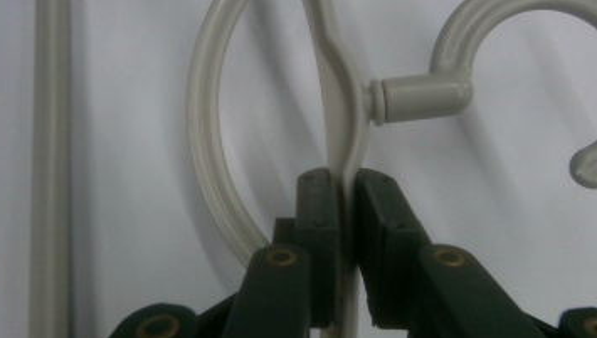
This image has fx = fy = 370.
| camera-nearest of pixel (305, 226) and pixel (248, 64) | Pixel (305, 226) |
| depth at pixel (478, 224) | 14.6cm |
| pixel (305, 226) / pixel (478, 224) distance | 10.5cm |
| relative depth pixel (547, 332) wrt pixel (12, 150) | -7.1cm |
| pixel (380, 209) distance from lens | 7.6cm |
